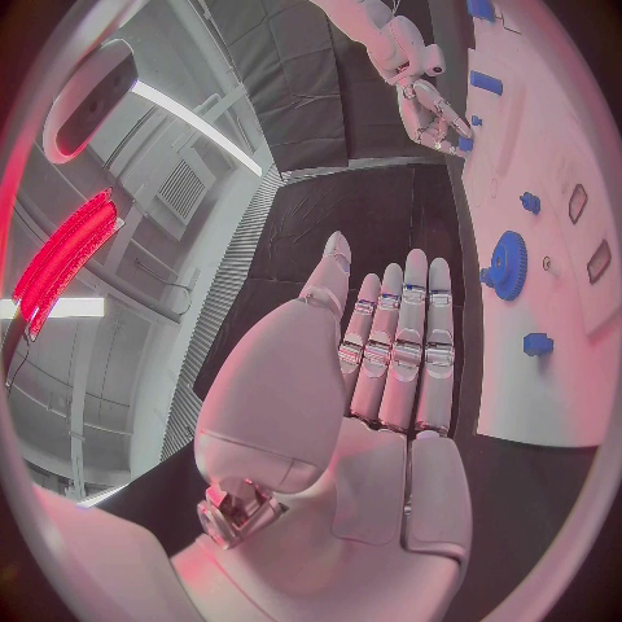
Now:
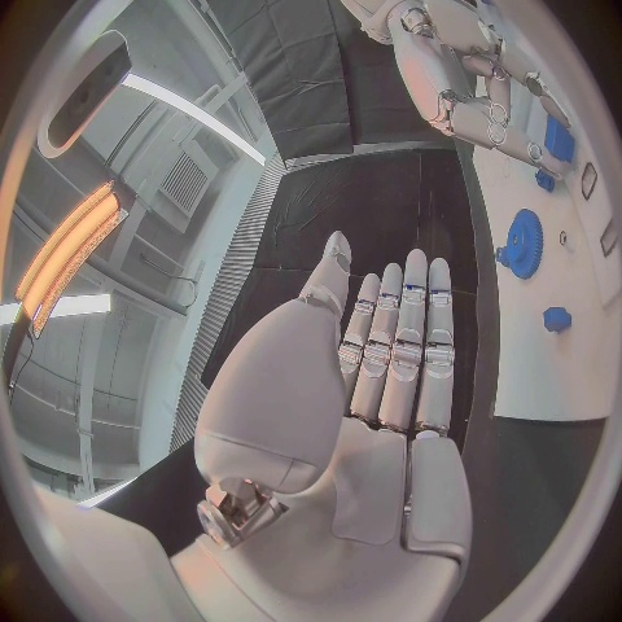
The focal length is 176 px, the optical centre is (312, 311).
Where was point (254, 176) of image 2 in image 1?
[251, 187]
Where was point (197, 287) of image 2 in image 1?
[191, 294]
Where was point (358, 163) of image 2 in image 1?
[352, 178]
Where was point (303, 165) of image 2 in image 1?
[299, 178]
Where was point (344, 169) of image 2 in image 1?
[338, 183]
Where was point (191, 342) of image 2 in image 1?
[184, 350]
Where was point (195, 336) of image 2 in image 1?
[188, 344]
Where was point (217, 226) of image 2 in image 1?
[212, 234]
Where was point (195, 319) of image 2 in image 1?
[188, 327]
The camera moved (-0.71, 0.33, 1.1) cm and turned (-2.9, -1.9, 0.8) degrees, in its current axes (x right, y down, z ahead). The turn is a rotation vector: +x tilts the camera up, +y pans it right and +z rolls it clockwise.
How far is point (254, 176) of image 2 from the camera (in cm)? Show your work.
In image 1: (251, 187)
Lens distortion: too large to triangulate
Depth ~ 171.6 cm
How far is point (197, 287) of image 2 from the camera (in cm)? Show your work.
In image 1: (191, 294)
Lens distortion: too large to triangulate
Depth ~ 163.4 cm
